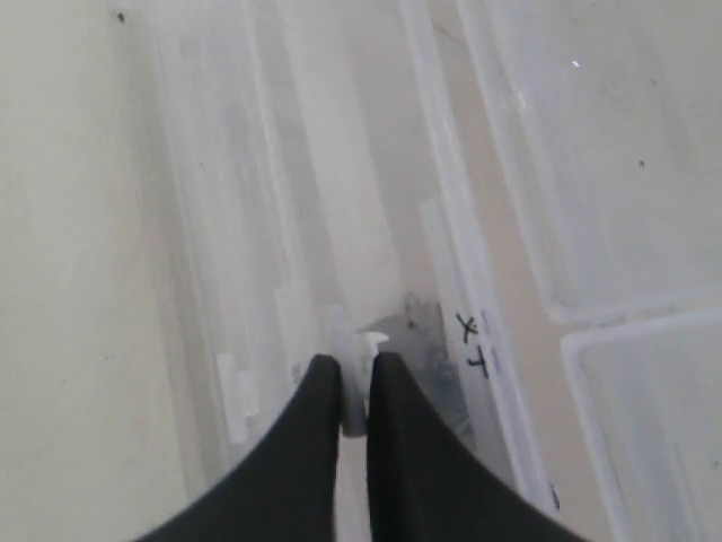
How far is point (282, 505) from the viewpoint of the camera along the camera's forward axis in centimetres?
6.6

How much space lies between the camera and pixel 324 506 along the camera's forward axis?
66mm

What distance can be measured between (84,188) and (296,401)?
13.0 centimetres

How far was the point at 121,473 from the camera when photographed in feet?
0.555

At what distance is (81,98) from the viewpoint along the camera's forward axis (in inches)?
7.68

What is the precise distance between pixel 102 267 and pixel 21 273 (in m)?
0.024

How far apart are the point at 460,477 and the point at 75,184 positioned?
0.531 ft

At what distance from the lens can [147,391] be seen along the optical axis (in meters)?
0.183

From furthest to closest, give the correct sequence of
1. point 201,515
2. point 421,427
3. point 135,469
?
point 135,469 → point 421,427 → point 201,515

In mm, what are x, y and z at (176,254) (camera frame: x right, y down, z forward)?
(-68, 3, 206)

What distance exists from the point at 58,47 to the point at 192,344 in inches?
4.44

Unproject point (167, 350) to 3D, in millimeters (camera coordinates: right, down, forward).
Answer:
(-66, 35, 192)

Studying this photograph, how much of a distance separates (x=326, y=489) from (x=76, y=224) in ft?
0.477

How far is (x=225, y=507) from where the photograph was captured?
0.212 feet

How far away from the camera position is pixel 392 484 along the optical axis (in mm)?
74

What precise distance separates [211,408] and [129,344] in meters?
0.037

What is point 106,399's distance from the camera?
0.565 ft

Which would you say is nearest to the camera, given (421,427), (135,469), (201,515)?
(201,515)

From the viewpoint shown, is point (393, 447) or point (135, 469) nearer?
point (393, 447)

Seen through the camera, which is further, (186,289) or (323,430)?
(186,289)

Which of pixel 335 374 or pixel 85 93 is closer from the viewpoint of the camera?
pixel 335 374

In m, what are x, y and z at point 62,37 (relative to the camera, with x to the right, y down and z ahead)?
(-0.104, -0.073, 0.196)

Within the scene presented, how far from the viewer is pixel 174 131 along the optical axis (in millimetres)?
221
